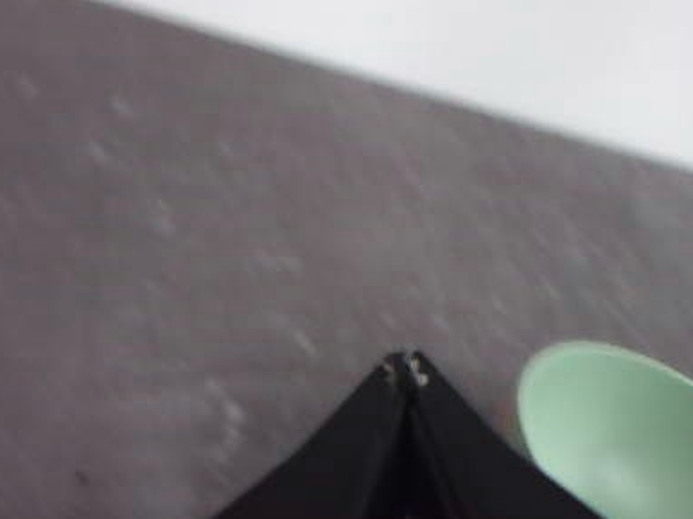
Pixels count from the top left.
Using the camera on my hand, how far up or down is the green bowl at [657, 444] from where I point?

down: 193 millimeters

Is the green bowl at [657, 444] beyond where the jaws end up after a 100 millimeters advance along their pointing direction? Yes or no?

yes

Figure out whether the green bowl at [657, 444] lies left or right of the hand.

right

